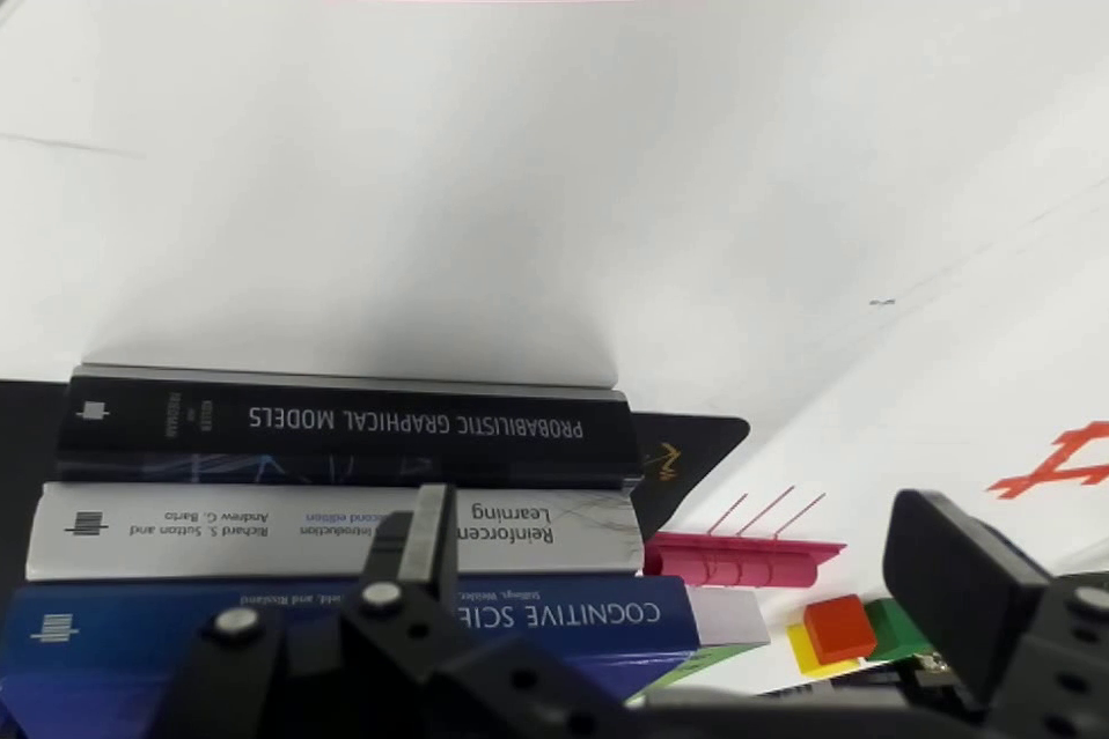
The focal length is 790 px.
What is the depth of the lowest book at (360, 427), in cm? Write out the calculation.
Actual span ≈ 23.6 cm
Edges: (63, 422), (634, 432)
Span in the image = √((634 − 63)² + (432 − 422)²) = 571 px
Depth = focal length × actual span ÷ span in the image = 790 × 23.6 ÷ 571 = 32.7 cm
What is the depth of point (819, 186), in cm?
29.3
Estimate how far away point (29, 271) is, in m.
0.269
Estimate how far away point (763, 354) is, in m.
0.384
